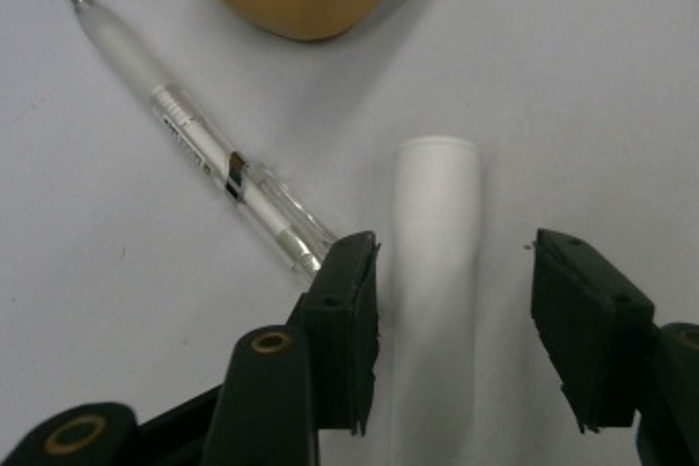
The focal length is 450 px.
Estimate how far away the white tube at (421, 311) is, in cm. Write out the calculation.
True size ≈ 2.1 cm
Edge pixels: (392, 310), (473, 313)
Apparent size = √((473 - 392)² + (313 - 310)²) = 81 px
Distance from the camera = focal length · true size / apparent size = 450 · 2.1 / 81 = 11.7 cm
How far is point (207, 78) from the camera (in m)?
0.143
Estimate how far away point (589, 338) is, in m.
0.075
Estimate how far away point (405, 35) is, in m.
0.146
